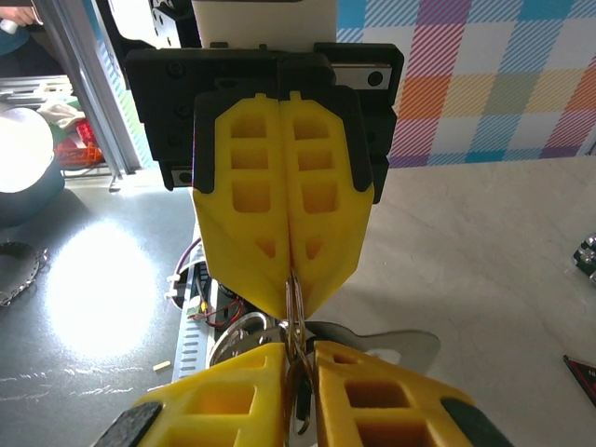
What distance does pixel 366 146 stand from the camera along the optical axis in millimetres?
109

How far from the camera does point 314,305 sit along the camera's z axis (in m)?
0.098

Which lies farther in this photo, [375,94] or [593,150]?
[593,150]

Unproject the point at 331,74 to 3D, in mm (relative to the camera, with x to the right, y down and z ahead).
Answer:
(13, -50, 123)

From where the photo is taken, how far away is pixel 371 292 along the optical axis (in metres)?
0.528

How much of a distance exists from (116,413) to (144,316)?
0.421 feet

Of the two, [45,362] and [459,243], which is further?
[459,243]

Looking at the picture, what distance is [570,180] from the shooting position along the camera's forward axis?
0.702m

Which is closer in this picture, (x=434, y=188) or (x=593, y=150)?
(x=434, y=188)

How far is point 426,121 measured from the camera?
73.5 cm

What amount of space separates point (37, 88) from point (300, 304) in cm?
123.3

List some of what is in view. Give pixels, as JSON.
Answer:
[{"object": "thin silver keyring", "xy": [296, 302]}]

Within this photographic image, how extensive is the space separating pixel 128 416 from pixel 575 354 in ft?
1.845

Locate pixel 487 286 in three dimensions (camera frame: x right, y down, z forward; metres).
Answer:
(0.283, 0.090, 0.531)

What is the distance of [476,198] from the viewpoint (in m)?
0.669

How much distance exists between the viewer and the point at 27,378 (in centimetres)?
44.7

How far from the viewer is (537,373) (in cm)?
43.8

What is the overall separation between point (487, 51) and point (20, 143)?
0.783m
